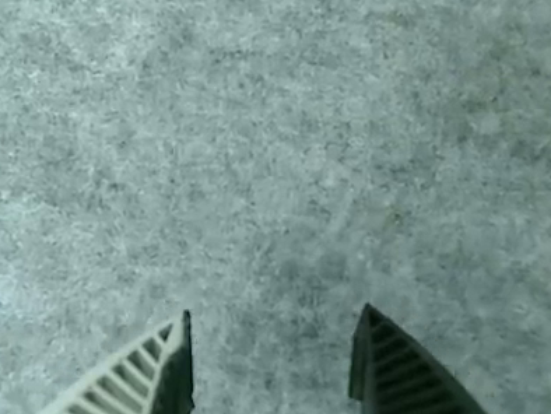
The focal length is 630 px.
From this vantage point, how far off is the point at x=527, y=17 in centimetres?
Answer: ~17.7cm
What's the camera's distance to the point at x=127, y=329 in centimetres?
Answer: ~16.0cm
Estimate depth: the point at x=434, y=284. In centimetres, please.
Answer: ~16.5cm
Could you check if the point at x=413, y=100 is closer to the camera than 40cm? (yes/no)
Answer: yes
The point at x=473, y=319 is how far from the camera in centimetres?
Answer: ~16.4cm
